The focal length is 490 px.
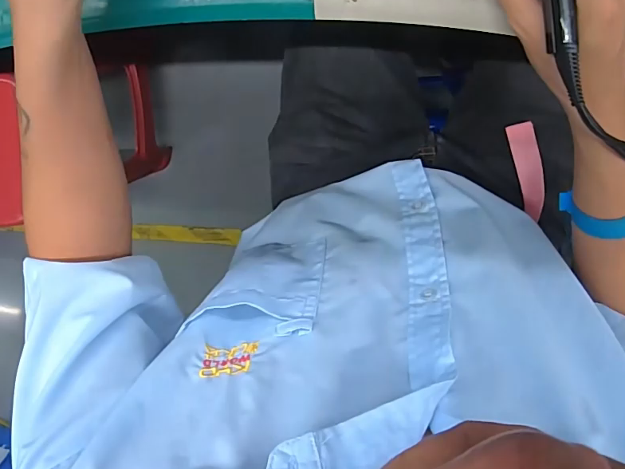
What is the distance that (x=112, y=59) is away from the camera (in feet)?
3.212

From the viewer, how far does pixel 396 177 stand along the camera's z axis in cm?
42.3

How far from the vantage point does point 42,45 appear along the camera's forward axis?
0.226 metres

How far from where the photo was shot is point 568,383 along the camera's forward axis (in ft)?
0.869

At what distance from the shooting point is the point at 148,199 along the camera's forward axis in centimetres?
116.3

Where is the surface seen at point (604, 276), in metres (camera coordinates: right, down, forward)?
(0.231, 0.029, 0.334)

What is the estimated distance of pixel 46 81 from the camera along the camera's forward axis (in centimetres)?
24.1

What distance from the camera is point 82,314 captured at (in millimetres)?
296

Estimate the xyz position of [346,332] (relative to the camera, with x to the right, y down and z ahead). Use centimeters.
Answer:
(2.2, 6.0, 30.1)

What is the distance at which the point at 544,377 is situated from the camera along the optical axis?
0.879 feet

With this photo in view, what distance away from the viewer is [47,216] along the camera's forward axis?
309 millimetres

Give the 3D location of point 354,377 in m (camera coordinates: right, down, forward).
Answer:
(0.026, 0.081, 0.271)
